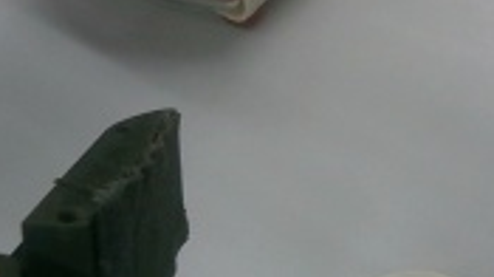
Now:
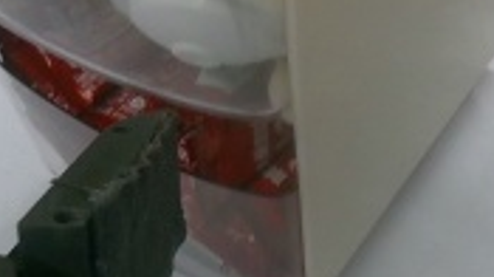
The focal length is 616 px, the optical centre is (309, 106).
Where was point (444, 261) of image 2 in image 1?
out of view
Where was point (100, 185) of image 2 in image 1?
on the gripper
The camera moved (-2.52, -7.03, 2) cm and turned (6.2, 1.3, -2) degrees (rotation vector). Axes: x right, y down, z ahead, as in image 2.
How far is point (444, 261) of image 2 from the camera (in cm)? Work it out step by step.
In image 1: out of view, so can't triangulate
Estimated depth: about 21.7 cm
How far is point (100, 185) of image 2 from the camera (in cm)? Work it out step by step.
In image 1: it moves with the camera, so can't triangulate
Estimated depth: about 7.4 cm
